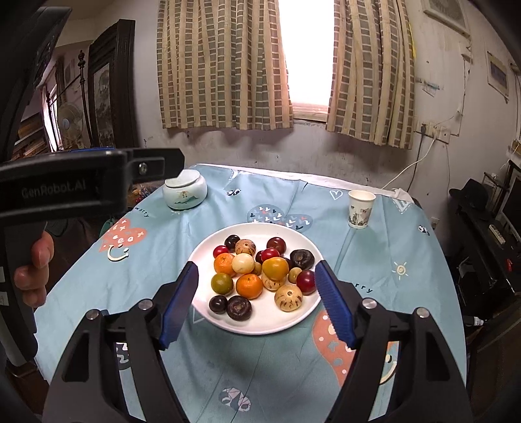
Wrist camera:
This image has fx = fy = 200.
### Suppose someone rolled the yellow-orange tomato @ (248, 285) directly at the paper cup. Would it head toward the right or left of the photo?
Right.

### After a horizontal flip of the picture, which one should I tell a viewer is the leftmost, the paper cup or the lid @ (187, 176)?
The paper cup.

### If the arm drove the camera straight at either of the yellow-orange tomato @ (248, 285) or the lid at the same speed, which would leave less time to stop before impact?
The yellow-orange tomato.

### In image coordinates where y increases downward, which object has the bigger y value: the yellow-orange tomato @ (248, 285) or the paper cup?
The yellow-orange tomato.

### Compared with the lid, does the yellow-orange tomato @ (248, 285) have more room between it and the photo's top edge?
Yes.

